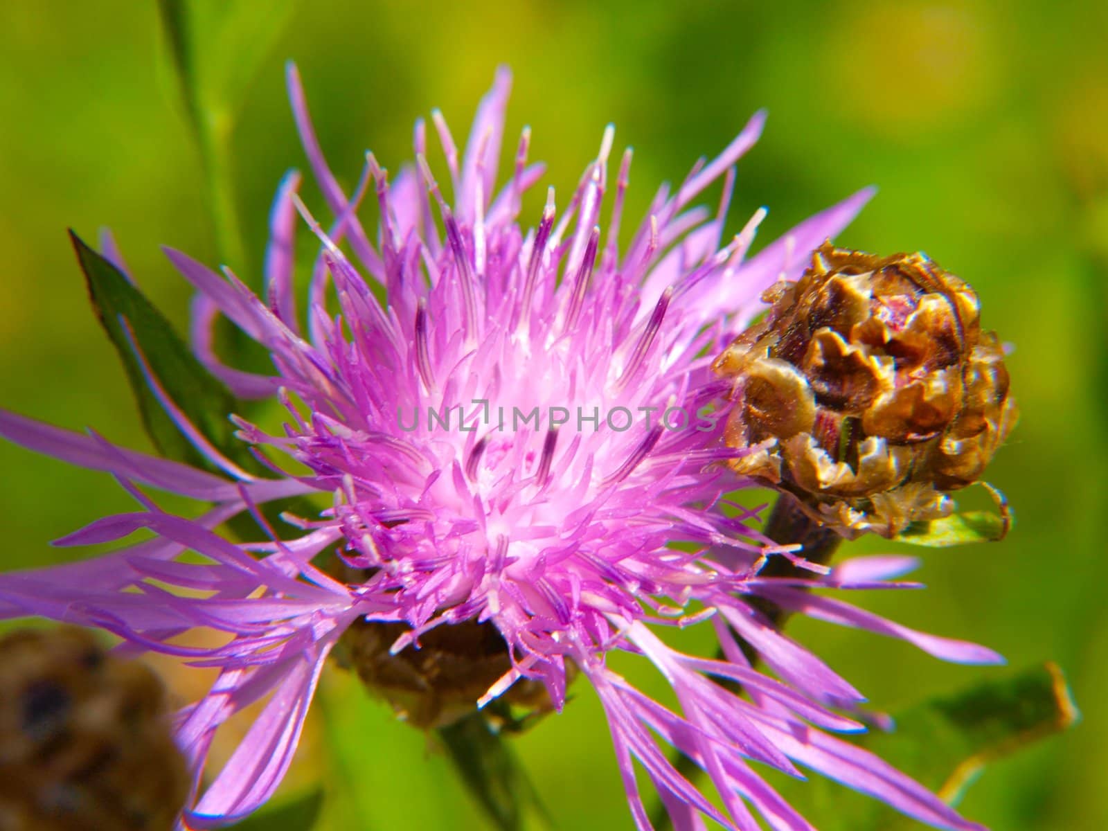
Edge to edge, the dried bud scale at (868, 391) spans 13 millimeters.
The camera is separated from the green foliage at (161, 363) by 75 millimeters.
